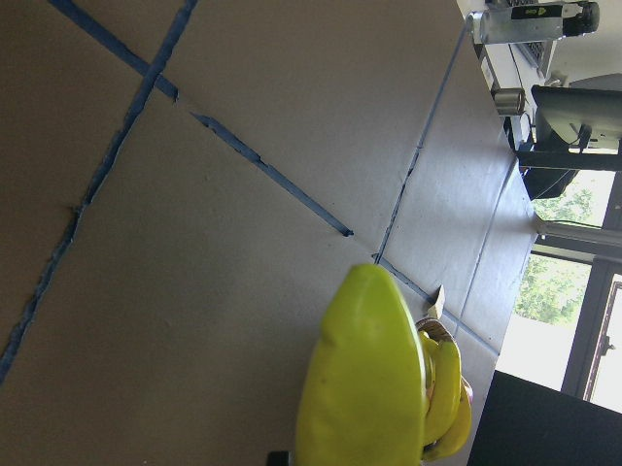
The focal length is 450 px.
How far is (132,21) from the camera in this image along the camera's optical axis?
30.8cm

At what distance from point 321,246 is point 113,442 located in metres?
0.28

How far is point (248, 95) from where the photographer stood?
1.302 ft

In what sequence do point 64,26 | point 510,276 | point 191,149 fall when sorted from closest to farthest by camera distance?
point 64,26
point 191,149
point 510,276

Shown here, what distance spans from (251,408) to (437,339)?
1.308 ft

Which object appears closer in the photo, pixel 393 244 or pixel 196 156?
pixel 196 156

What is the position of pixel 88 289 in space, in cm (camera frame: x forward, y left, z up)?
(31.7, 15.6, -3.8)

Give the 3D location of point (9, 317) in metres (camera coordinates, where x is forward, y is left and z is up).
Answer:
(0.281, 0.189, -0.051)

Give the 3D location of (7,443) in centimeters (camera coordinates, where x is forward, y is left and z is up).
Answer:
(29.2, 19.8, -13.6)

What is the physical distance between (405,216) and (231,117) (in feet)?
1.16

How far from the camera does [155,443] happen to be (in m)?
0.39

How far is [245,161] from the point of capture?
0.41 meters

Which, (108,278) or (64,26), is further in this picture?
(108,278)

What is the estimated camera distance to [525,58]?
1262mm

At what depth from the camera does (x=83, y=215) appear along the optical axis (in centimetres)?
30.5

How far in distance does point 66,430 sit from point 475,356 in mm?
946

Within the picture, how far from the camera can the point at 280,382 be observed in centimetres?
50.6

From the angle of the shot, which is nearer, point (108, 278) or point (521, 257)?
point (108, 278)

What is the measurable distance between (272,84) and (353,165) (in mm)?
159

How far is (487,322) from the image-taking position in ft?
3.56

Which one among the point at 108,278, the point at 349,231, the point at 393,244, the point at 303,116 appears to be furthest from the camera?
the point at 393,244

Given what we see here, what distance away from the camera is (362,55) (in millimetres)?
515

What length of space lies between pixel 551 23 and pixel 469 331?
632mm
